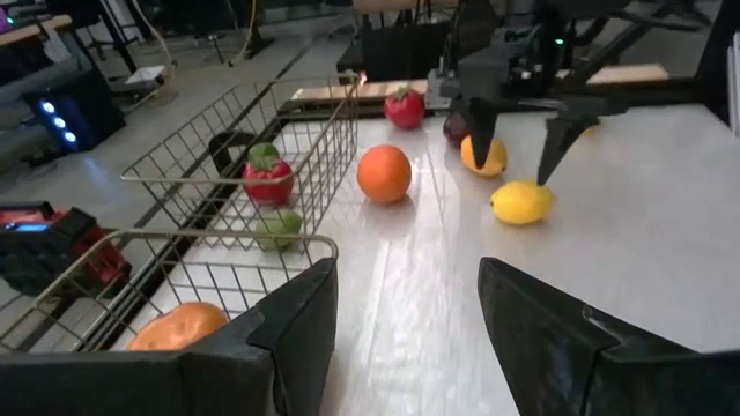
What's farther from the viewpoint: pixel <87, 277> or pixel <630, 257>?
Of the pair pixel <87, 277> and pixel <630, 257>, the one farther out is pixel <87, 277>.
Pixel <630, 257> is how far from pixel <420, 246>? Roughly is fine.
Pixel <420, 246> and pixel <630, 257> are 22cm apart.
Which sits further from the lens, pixel <142, 76> or pixel <439, 76>?
Measured from the camera, the farther of pixel <439, 76> and pixel <142, 76> is pixel <142, 76>.
Could you estimate how far pixel <420, 246> is from the camera? Roughly is fine.
The distance from the camera to pixel <420, 246> is 44cm.
Estimate how far pixel <87, 277> lies from pixel <479, 69> in the physical scene. Roughly is fine.
Pixel <87, 277> lies at a distance from pixel <479, 69> of about 181cm.
